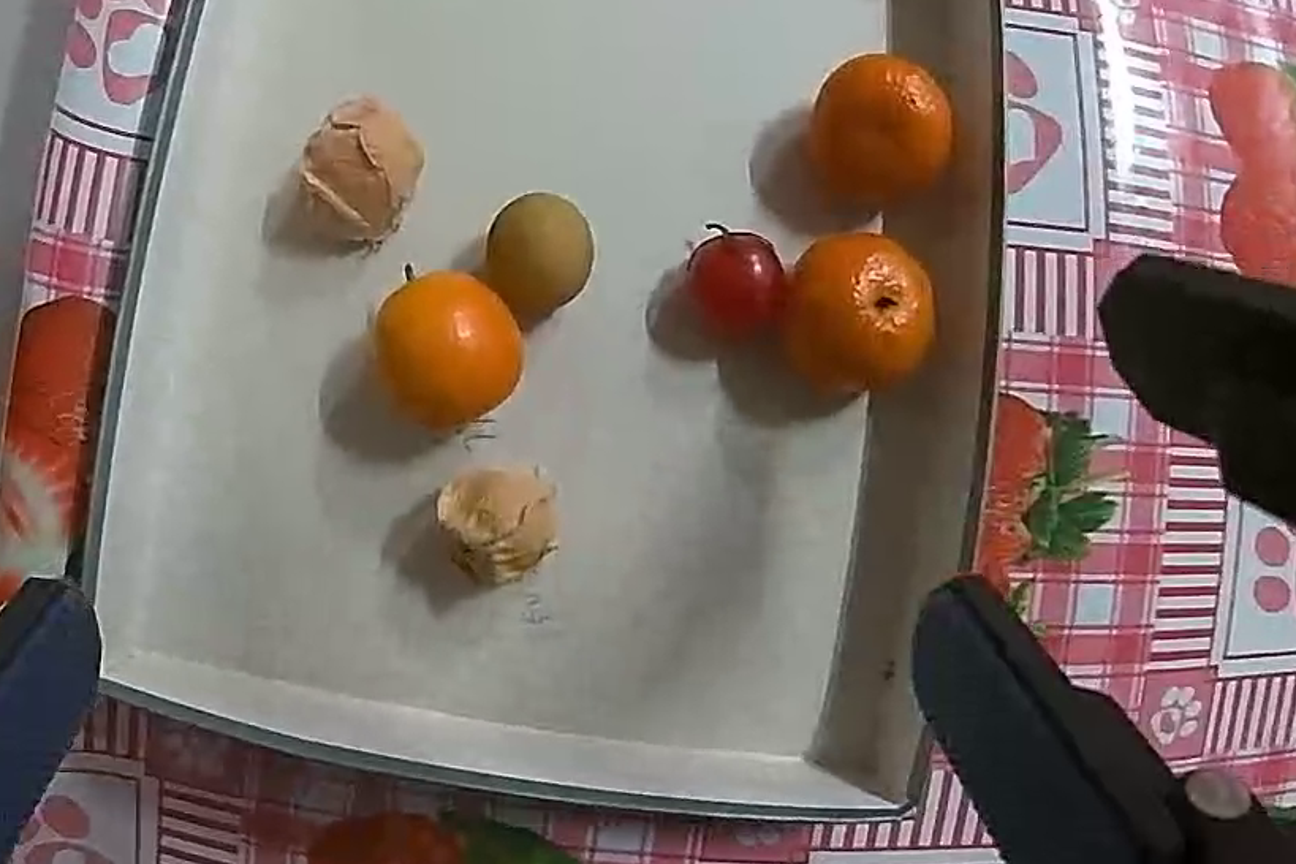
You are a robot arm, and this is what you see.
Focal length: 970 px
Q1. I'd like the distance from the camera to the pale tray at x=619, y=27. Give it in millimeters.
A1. around 257 mm

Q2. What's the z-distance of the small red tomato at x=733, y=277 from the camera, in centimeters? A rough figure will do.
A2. around 23 cm

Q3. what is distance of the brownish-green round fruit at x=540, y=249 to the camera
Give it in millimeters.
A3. around 226 mm

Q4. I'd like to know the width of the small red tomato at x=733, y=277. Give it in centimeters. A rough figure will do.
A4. around 2 cm

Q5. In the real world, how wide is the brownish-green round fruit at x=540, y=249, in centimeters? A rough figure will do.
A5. around 3 cm

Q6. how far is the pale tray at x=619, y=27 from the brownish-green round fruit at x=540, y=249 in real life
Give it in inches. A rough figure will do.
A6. around 3 in

